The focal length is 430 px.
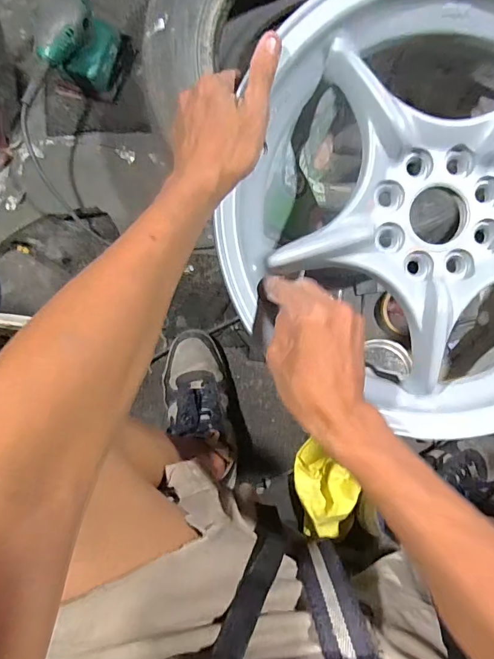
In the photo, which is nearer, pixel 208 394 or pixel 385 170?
pixel 385 170

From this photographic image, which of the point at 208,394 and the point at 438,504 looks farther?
the point at 208,394

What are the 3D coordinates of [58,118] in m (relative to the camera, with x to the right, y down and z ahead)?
(-0.320, -0.360, 0.781)

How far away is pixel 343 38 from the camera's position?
0.39m

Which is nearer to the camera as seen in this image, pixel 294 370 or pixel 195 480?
pixel 294 370

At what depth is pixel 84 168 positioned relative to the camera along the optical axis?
2.539 feet

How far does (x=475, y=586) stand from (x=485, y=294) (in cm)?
40.2

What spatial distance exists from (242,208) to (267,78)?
0.10 metres

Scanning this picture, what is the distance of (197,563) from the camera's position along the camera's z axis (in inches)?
13.73

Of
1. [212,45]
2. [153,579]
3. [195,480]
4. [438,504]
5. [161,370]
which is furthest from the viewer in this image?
[161,370]

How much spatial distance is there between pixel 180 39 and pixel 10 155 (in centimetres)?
38.6

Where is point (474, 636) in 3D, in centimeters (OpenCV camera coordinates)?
(15.0, 20.3, 25.9)

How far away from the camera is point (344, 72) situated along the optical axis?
1.245 ft

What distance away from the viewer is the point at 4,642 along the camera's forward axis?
0.487 ft

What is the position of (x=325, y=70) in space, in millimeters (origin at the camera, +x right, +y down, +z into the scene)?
(73, -237, 401)

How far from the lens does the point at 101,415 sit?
22.4cm

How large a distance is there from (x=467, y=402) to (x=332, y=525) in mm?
354

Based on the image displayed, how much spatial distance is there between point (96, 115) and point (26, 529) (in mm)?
753

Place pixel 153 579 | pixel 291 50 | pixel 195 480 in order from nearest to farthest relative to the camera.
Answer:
1. pixel 153 579
2. pixel 291 50
3. pixel 195 480

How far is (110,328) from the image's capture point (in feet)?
0.76

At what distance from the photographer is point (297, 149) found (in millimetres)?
468

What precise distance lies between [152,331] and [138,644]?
8.86 inches

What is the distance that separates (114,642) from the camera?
290mm
